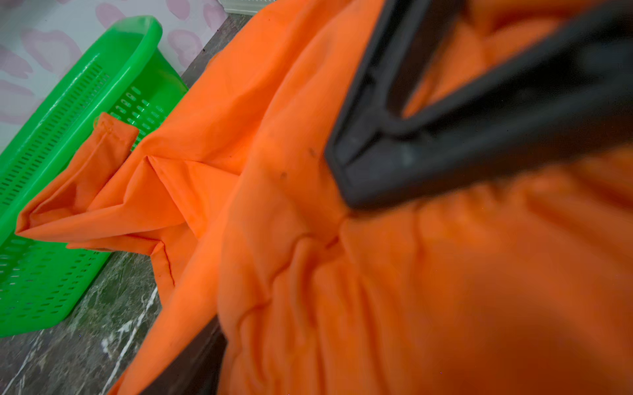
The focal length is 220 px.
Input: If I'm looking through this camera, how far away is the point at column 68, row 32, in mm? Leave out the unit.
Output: 307
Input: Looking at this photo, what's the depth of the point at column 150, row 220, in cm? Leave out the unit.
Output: 18.1
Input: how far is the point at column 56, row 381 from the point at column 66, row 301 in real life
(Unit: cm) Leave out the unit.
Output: 7.3
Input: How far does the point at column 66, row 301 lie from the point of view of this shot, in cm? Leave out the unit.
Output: 24.4
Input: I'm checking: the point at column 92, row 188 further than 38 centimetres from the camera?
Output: no
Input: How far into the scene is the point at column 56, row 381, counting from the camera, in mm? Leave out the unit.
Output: 227
